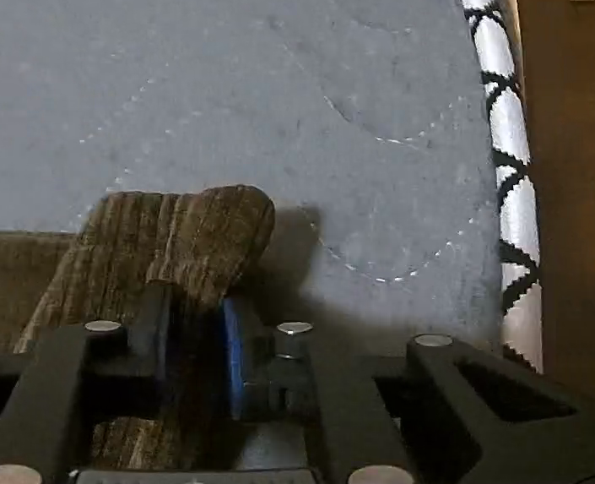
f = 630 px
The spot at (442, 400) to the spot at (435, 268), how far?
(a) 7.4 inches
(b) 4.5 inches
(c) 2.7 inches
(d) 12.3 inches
(b) 4.5 inches
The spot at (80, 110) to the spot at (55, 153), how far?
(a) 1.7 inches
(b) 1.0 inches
(b) 1.0 inches
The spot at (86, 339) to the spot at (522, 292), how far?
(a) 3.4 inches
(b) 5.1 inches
(b) 5.1 inches
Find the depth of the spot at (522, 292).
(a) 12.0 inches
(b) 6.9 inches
(b) 6.9 inches
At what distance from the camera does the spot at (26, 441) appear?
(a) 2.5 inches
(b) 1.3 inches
(a) 2.5 inches
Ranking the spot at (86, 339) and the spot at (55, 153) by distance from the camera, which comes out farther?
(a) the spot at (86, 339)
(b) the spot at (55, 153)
(b) the spot at (55, 153)
